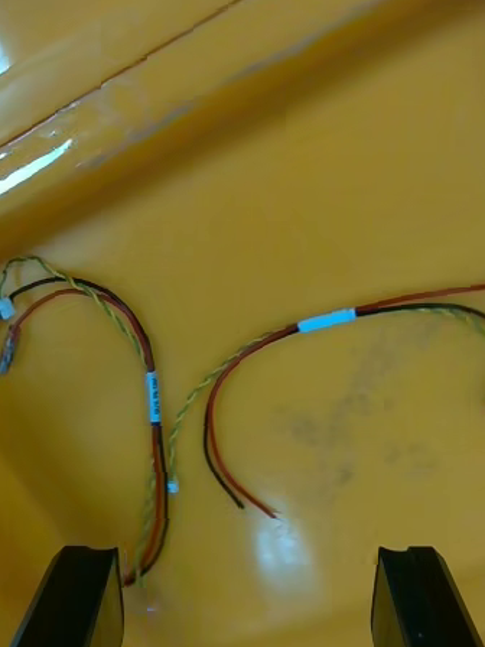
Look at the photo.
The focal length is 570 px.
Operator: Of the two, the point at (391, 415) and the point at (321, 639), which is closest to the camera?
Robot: the point at (391, 415)
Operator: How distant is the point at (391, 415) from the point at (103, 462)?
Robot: 130 millimeters
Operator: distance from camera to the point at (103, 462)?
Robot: 262 millimeters
